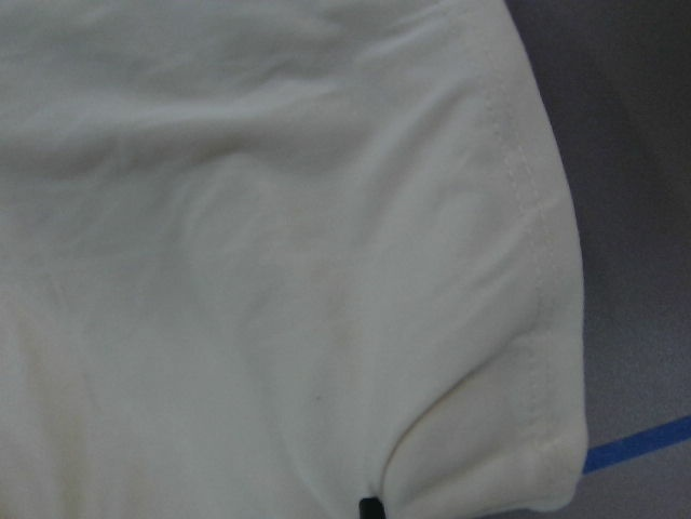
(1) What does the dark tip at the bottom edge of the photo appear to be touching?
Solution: It appears to be touching the white cloth, where the creases gather.
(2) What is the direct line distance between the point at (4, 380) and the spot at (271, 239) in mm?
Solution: 133 mm
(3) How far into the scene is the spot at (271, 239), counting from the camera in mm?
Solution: 198 mm
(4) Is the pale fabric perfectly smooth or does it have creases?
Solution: The fabric has creases and soft folds in it.
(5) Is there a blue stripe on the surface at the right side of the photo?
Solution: Yes, a blue stripe runs across the surface there.
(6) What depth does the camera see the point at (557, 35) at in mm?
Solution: 181 mm
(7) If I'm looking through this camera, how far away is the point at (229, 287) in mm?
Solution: 204 mm
